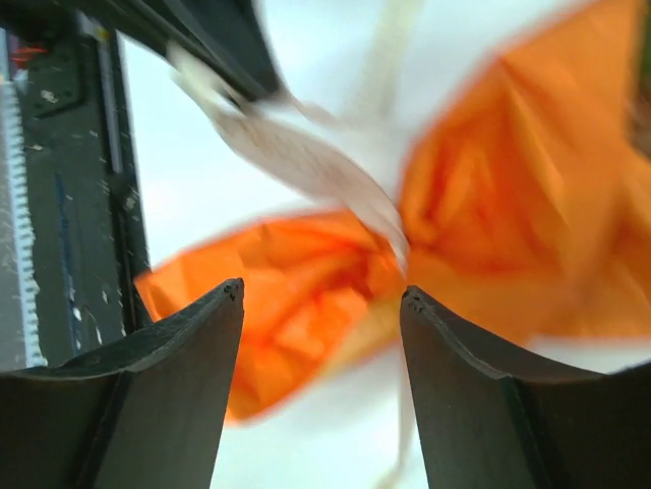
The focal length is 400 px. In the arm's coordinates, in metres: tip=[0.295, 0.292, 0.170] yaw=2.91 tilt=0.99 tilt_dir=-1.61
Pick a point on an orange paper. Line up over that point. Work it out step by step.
Orange paper: at (525, 203)
Where the gripper would land: (370, 287)
Error right in the image ≈ 0.084 m
Error up in the image ≈ 0.042 m
Image right, in the arm's axes = (cos(yaw), sin(yaw)) = (cos(2.91), sin(2.91)) = (-0.973, 0.230)
Image up, in the arm's axes = (-sin(yaw), cos(yaw)) = (-0.230, -0.973)
Move = error right · image right + error up · image up = 0.084 · (-0.973, 0.230) + 0.042 · (-0.230, -0.973) = (-0.091, -0.022) m
Goal = tip + move = (0.295, 0.292) + (-0.091, -0.022) = (0.204, 0.270) m
Length of the move = √((-0.091)² + (-0.022)²) = 0.094 m
Lined up already (within 0.02 m)? 0.094 ≥ 0.02, so no
